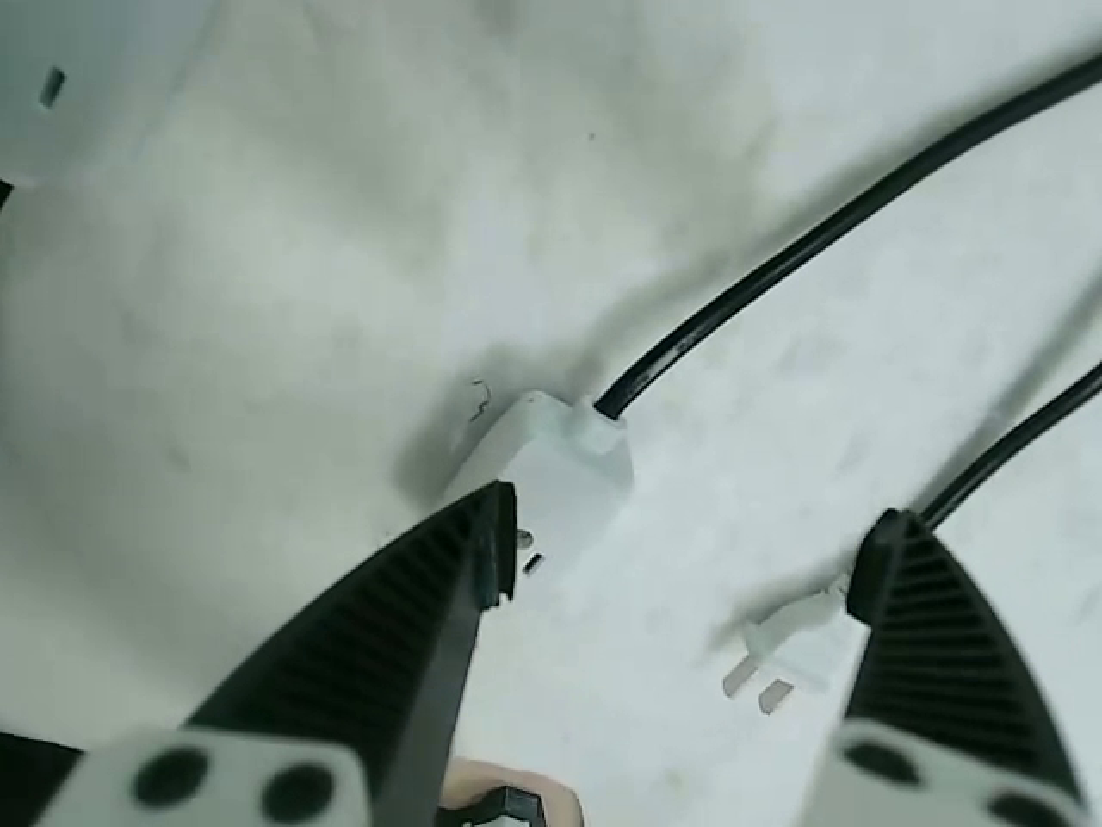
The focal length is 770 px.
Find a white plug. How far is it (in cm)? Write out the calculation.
Location: (563, 455)
Endpoints: (492, 428), (600, 536)
Size in the image = √((600 - 492)² + (536 - 428)²) = 153 px
Real size ≈ 3.1 cm
Depth = focal length × real size / size in the image = 770 × 3.1 / 153 = 15.6 cm
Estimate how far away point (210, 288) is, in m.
0.154
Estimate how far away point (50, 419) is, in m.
0.174
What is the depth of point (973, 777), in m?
0.073
